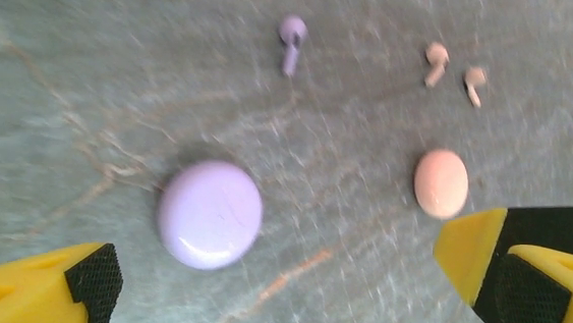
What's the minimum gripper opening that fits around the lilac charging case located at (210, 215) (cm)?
That'd be about 4.8 cm.
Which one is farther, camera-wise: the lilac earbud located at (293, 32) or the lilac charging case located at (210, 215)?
It would be the lilac earbud.
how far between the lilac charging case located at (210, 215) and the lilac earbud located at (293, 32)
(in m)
My estimate is 0.107 m.
